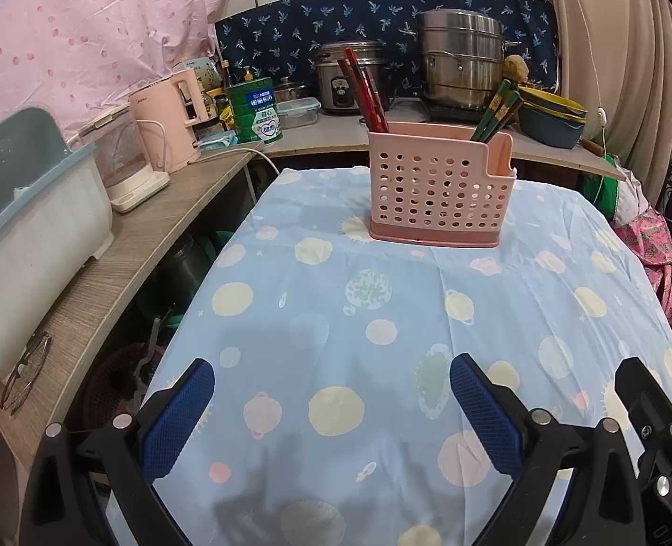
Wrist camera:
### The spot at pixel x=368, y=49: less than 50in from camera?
yes

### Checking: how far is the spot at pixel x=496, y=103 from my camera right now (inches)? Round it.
The spot at pixel x=496, y=103 sits about 9in away.

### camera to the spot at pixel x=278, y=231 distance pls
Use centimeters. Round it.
Around 41cm.

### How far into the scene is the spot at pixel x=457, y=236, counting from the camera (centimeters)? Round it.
Around 35cm.

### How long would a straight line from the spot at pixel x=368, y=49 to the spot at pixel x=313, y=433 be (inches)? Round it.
My estimate is 39in.

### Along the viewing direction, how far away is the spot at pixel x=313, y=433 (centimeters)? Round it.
21cm.

